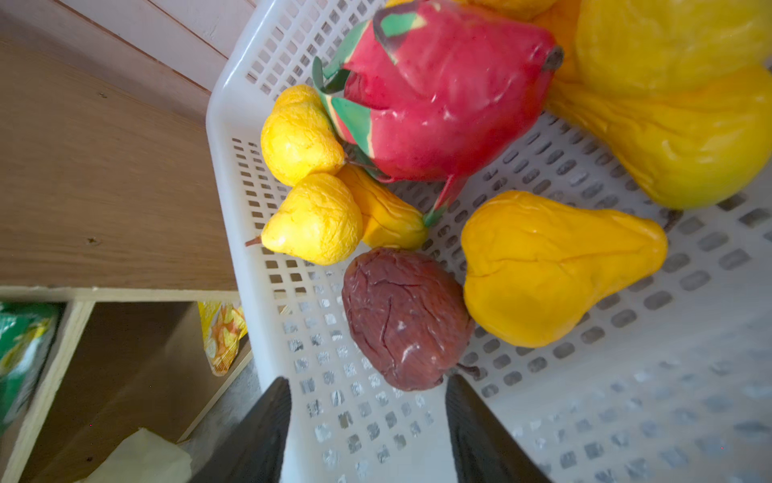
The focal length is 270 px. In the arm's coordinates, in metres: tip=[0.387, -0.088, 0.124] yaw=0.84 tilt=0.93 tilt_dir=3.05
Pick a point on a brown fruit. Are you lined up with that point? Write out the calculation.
Brown fruit: pixel (405, 318)
Where the gripper would land if lowered vertically: (417, 369)
Offset right in the image: about -0.002 m
Offset up in the image: about 0.021 m
Image right, in the arm's axes = (cos(yaw), sin(yaw)) = (cos(0.84), sin(0.84)) = (0.667, 0.745)
Image up, in the arm's axes = (-sin(yaw), cos(yaw)) = (-0.745, 0.667)
Move = offset right * image right + offset up * image up = -0.002 * (0.667, 0.745) + 0.021 * (-0.745, 0.667) = (-0.017, 0.013) m
New position = tip + move = (0.387, -0.088) + (-0.017, 0.013) = (0.370, -0.075) m
Length of the move = sqrt((-0.017)^2 + 0.013^2) = 0.021 m
Lined up (within 0.02 m)? 0.021 >= 0.02, so no
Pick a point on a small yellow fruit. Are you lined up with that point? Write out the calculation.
Small yellow fruit: pixel (313, 219)
Where the gripper would land if lowered vertically: (417, 369)
Offset right in the image: about -0.049 m
Offset up in the image: about 0.071 m
Image right, in the arm's axes = (cos(yaw), sin(yaw)) = (cos(0.84), sin(0.84)) = (0.667, 0.745)
Image up, in the arm's axes = (-sin(yaw), cos(yaw)) = (-0.745, 0.667)
Move = offset right * image right + offset up * image up = -0.049 * (0.667, 0.745) + 0.071 * (-0.745, 0.667) = (-0.086, 0.011) m
New position = tip + move = (0.387, -0.088) + (-0.086, 0.011) = (0.301, -0.077) m
Length of the move = sqrt((-0.086)^2 + 0.011^2) = 0.087 m
Lined up (within 0.02 m)? 0.087 >= 0.02, so no
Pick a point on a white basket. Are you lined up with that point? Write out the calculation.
White basket: pixel (221, 167)
Where the gripper would land if lowered vertically: (417, 369)
Offset right in the image: about -0.142 m
Offset up in the image: about 0.125 m
Image right, in the arm's axes = (cos(yaw), sin(yaw)) = (cos(0.84), sin(0.84)) = (0.667, 0.745)
Image up, in the arm's axes = (-sin(yaw), cos(yaw)) = (-0.745, 0.667)
Move = offset right * image right + offset up * image up = -0.142 * (0.667, 0.745) + 0.125 * (-0.745, 0.667) = (-0.188, -0.022) m
New position = tip + move = (0.387, -0.088) + (-0.188, -0.022) = (0.199, -0.110) m
Length of the move = sqrt((-0.188)^2 + (-0.022)^2) = 0.189 m
Lined up (within 0.02 m)? 0.189 >= 0.02, so no
